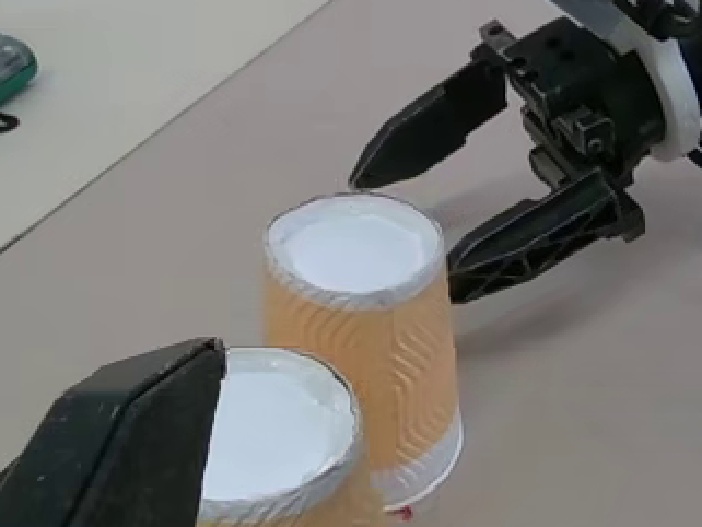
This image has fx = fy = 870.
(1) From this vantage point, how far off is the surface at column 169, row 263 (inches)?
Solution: It's roughly 15.2 in from the lens.
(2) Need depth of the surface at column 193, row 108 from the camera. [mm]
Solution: The depth is 508 mm.
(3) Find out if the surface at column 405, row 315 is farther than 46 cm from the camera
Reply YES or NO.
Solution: NO
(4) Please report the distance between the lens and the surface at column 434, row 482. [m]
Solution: Estimated at 0.281 m.
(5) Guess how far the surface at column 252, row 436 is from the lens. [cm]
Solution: About 18.7 cm from the camera.
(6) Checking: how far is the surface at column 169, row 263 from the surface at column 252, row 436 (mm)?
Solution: Looks like 209 mm.
